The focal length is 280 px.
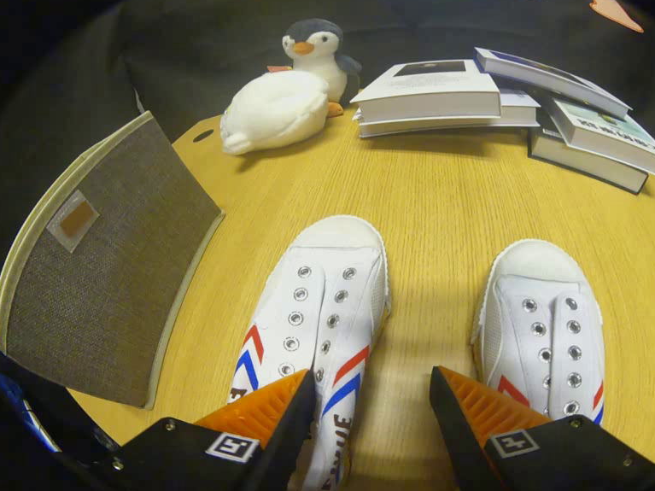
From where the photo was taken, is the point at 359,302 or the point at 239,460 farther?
the point at 359,302

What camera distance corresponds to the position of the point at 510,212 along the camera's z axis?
8.64 inches

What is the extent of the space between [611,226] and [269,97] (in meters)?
0.450

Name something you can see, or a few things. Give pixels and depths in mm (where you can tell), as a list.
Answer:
- wooden table [449,195]: 256 mm
- white plush [274,111]: 340 mm
- storage box [103,271]
- penguin toy [319,51]

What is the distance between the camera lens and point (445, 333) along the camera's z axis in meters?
0.176

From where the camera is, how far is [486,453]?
53 millimetres

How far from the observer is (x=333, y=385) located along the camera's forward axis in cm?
13.0

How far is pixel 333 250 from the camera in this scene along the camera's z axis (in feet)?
0.656

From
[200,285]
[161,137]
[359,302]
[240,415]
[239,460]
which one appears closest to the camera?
[239,460]

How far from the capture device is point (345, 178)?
0.322 metres

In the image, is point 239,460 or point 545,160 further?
point 545,160

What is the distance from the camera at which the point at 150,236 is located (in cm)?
23.3

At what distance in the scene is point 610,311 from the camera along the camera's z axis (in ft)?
0.415

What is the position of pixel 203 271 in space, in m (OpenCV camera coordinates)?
(-0.141, 0.030, 0.295)

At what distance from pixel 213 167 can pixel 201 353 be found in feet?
1.246

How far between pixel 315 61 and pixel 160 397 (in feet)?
1.882

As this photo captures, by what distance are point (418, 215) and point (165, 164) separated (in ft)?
0.849

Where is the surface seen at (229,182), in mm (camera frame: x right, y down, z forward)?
(-155, -113, 410)
